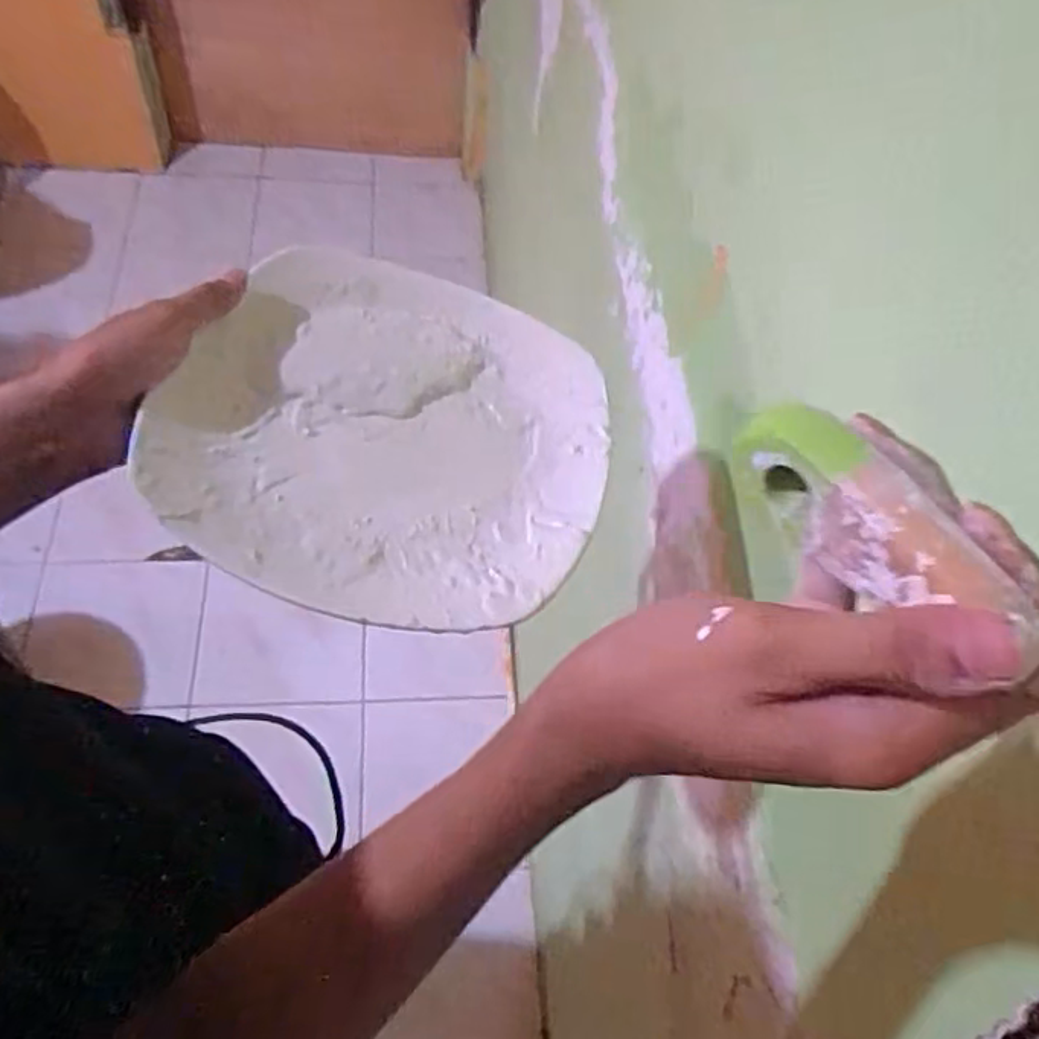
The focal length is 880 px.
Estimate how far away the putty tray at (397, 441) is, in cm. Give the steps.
Endpoints: (161, 381), (595, 526)
True size ≈ 24.6 cm
Size in the image = √((595 - 161)² + (526 - 381)²) = 458 px
Distance = focal length × true size / size in the image = 880 × 24.6 / 458 = 47.3 cm
